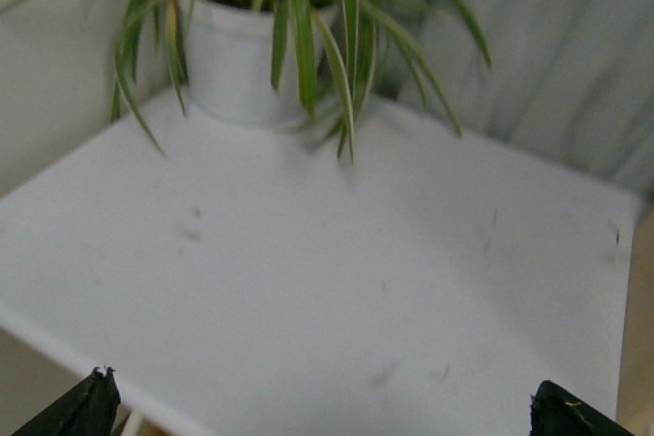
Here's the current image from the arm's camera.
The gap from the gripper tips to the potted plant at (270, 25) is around 0.427 m.
